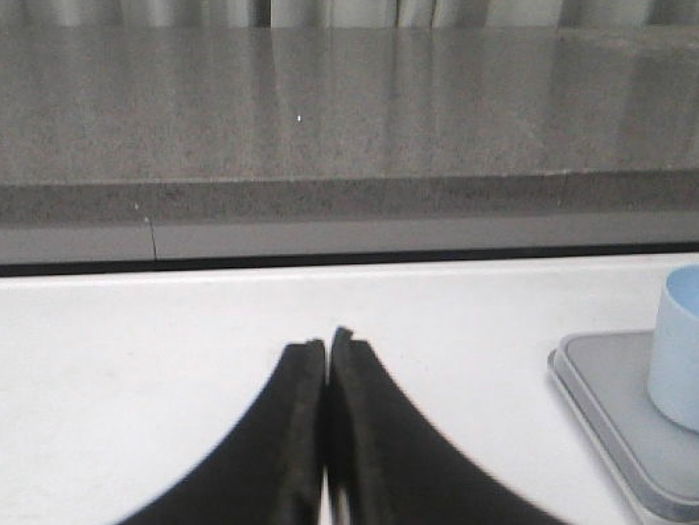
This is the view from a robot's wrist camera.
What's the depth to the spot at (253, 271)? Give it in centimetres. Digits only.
60.4
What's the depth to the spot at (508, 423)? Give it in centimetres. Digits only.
45.5
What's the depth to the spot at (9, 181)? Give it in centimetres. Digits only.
53.5
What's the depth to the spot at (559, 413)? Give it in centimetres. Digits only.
46.6
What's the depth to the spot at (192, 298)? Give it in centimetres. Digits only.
56.6
